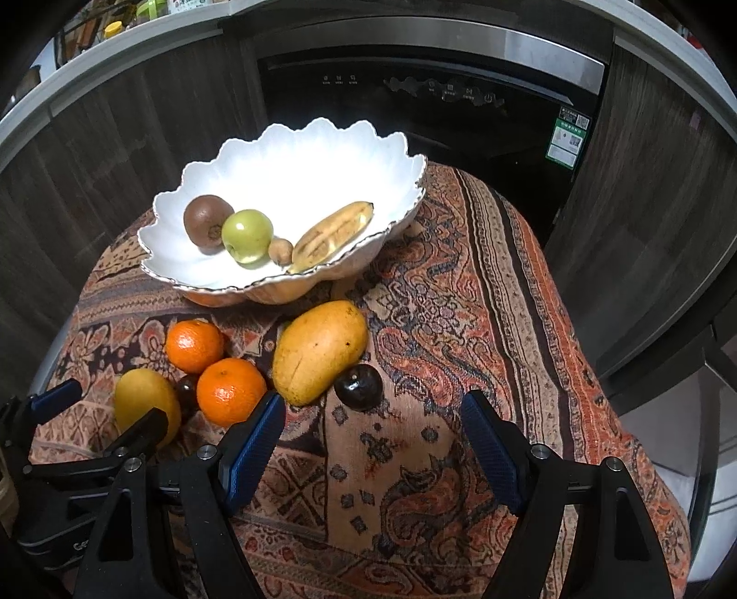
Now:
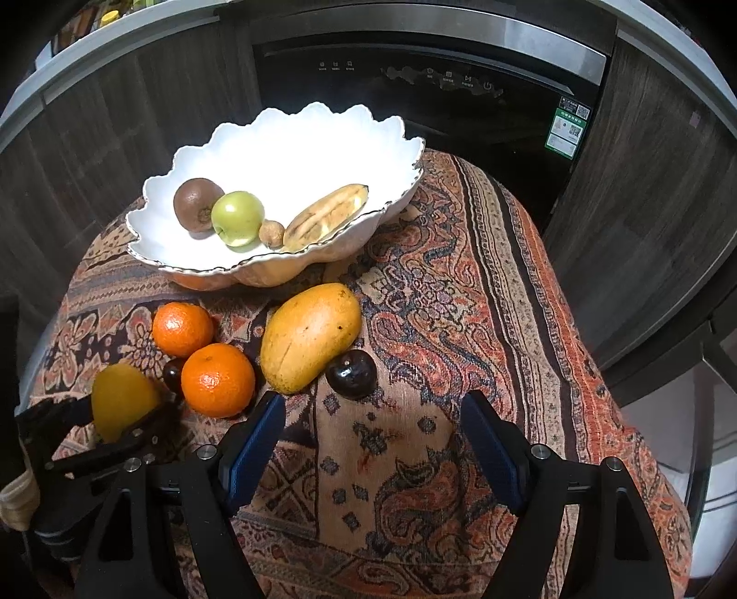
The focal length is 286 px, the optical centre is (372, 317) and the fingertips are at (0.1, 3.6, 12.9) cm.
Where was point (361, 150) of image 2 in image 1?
[365, 167]
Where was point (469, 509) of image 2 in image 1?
[469, 513]
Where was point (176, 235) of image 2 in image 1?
[187, 251]
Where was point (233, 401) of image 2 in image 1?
[247, 412]
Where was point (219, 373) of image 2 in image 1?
[234, 386]
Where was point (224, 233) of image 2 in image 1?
[234, 251]
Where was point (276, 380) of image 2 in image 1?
[287, 393]
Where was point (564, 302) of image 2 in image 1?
[565, 314]
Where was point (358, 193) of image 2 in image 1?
[363, 211]
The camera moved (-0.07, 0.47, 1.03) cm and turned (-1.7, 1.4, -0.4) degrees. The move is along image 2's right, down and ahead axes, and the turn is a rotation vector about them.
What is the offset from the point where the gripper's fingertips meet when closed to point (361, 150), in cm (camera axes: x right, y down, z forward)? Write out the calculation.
Same point in image 1: (365, 167)
Lens distortion: too large to triangulate
Depth by eye ≈ 27.4 cm
Right of the camera ≈ -1.2 cm
Down from the camera ≈ -18.2 cm
Offset = (right, down, depth) − fingertips = (-1.2, -18.2, 27.4) − (0.1, 3.6, 12.9) = (-1.3, -21.8, 14.5) cm
Between the fingers? no
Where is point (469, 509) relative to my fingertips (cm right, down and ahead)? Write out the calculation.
Same point in image 1: (469, 513)
Lens distortion: too large to triangulate
Depth by eye ≈ 12.7 cm
Right of the camera ≈ 5.4 cm
Down from the camera ≈ 10.8 cm
Offset = (right, down, depth) − fingertips = (5.4, 10.8, 12.7) − (0.1, 3.6, 12.9) = (5.3, 7.2, -0.2) cm
Between the fingers? no
